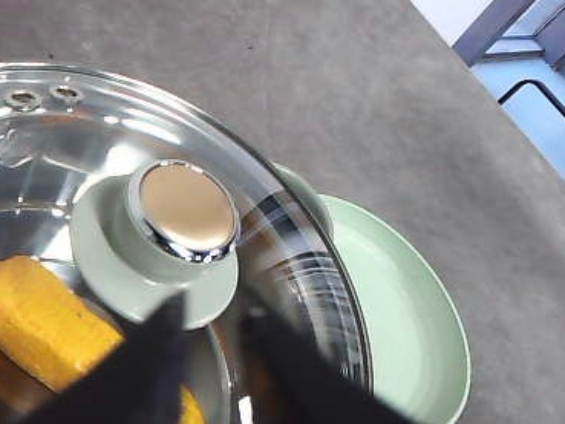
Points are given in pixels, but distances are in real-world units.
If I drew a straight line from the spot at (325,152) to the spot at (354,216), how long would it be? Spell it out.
Nine centimetres
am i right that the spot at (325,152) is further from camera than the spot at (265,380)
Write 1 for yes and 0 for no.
1
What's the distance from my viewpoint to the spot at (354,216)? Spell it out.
Sixty-one centimetres
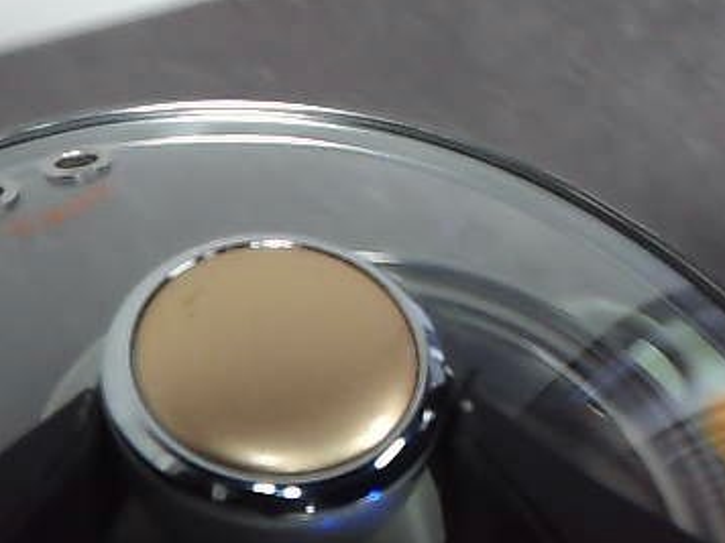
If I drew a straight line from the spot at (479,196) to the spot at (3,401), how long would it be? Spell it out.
Eleven centimetres
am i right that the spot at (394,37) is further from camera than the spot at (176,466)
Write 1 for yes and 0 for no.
1
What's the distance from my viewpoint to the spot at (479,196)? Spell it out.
Twenty-one centimetres
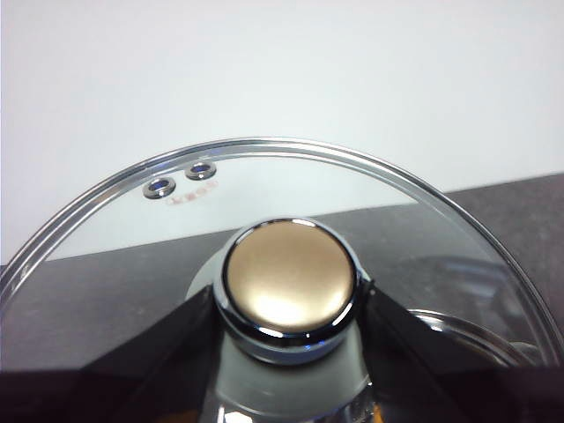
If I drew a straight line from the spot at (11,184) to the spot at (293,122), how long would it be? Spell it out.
Fifty-three centimetres
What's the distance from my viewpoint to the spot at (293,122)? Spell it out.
Seventy-eight centimetres
